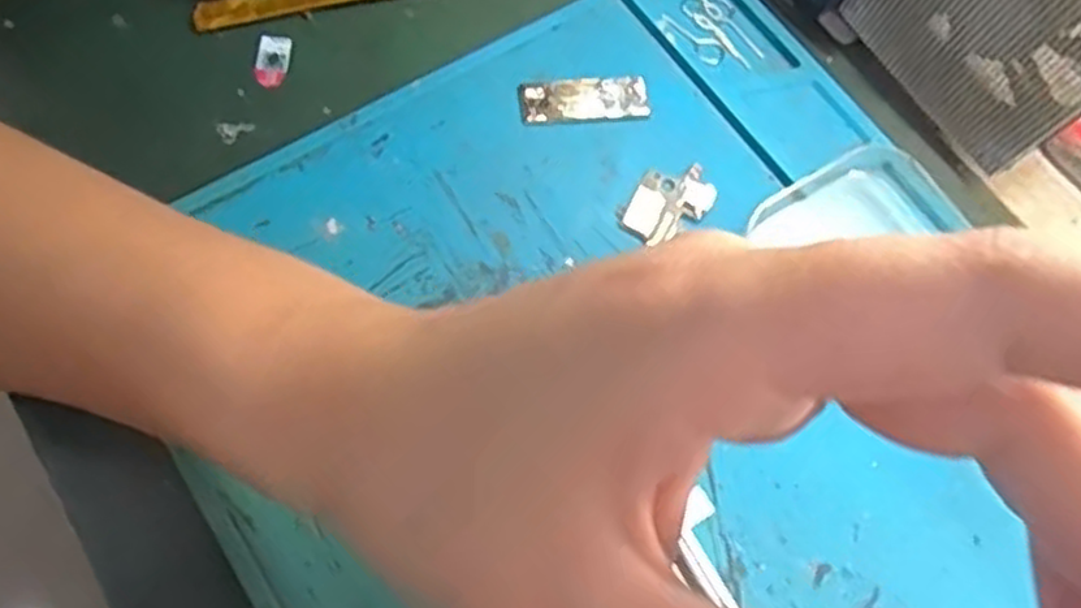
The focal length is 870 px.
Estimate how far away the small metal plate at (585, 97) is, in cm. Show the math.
Edge pixels: (518, 104), (648, 97)
Physical span ~ 4.4 cm
Span in the image = sqrt((648 - 518)**2 + (104 - 97)**2) = 130 px
Depth = focal length * physical span / span in the image = 870 * 4.4 / 130 = 29.4 cm
